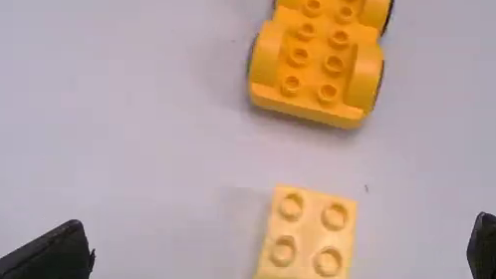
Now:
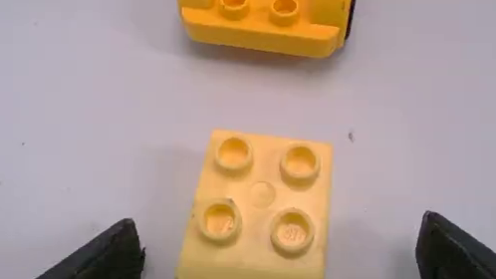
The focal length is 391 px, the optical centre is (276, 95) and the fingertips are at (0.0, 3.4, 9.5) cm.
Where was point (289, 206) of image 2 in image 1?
[328, 243]
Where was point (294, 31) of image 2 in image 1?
[334, 110]
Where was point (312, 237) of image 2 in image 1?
[341, 265]
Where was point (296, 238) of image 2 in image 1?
[330, 265]
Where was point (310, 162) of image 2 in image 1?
[342, 214]
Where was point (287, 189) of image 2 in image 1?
[326, 232]
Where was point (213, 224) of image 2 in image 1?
[278, 251]
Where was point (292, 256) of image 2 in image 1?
[328, 276]
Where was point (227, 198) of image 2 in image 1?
[289, 235]
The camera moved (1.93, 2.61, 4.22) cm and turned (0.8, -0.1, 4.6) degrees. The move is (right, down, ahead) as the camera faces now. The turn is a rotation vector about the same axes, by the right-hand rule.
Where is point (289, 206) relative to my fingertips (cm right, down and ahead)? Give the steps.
In image 1: (328, 243)
Lens distortion: small
With the camera's turn undone = (328, 243) rotated by (-0.8, 0.1, -4.6) degrees = (341, 245)
Disparity in x = 341 - 289 = 52 px
Pixels from centre = 341 - 276 = 65 px
Depth = (focal length * move right - pixels from centre * move ahead) / disparity = (391 * 1.93 - 65 * 4.22) / 52 = (754.63 - 274.3) / 52 = 480.33 / 52 = 9.2 cm
Right of the camera = (x - centre x) * depth / focal length = (289 - 276) * 9.2 / 391 = 0.3 cm
Down from the camera = (y - centre y) * depth / focal length = (206 - 95) * 9.2 / 391 = 2.6 cm
From the fingertips = (right, down, depth) - fingertips = (0.3, 2.6, 9.2) - (0.0, 3.4, 9.5) = (0.3, -0.8, -0.3) cm
Between the fingers? yes
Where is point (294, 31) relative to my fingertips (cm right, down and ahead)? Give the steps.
In image 1: (334, 110)
Lens distortion: small
With the camera's turn undone = (334, 110) rotated by (-0.8, 0.1, -4.6) degrees = (336, 111)
Disparity in y = 111 - 31 = 80 px
Pixels from centre = 111 - 95 = 16 px
Depth = (focal length * move down - pixels from centre * move ahead) / disparity = (391 * 2.61 - 16 * 4.22) / 80 = (1020.51 - 67.52) / 80 = 952.99 / 80 = 11.9 cm
Right of the camera = (x - centre x) * depth / focal length = (294 - 276) * 11.9 / 391 = 0.5 cm
Down from the camera = (y - centre y) * depth / focal length = (31 - 95) * 11.9 / 391 = -1.9 cm
From the fingertips = (right, down, depth) - fingertips = (0.5, -1.9, 11.9) - (0.0, 3.4, 9.5) = (0.5, -5.3, 2.4) cm
Between the fingers? no
